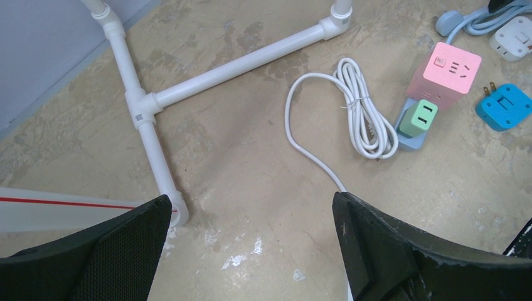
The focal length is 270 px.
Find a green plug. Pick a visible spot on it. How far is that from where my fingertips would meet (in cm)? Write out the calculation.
Where the fingertips would meet: at (255, 197), depth ≈ 14.8 cm
Green plug: at (420, 114), depth ≈ 34.7 cm
Forward = object depth - fingertip depth = 34.7 - 14.8 = 19.9 cm
Right of the fingertips ≈ 20.2 cm
Down from the fingertips ≈ -7.4 cm
Straight-line distance = √(forward² + right² + down²) = √(19.9² + 20.2² + (-7.4)²) = 29.3 cm
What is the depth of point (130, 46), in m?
0.496
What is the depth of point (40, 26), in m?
0.433
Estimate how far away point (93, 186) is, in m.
0.437
